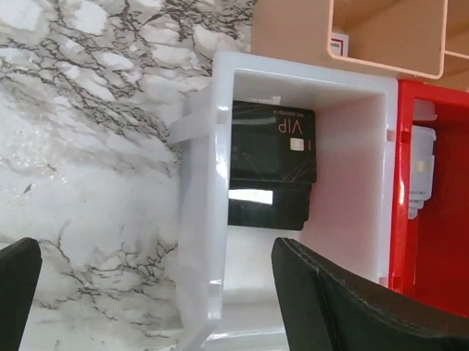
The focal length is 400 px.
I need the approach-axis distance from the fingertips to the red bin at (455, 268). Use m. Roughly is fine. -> Approximately 0.08 m.
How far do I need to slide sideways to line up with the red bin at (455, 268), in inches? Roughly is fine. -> Around 9 in to the right.
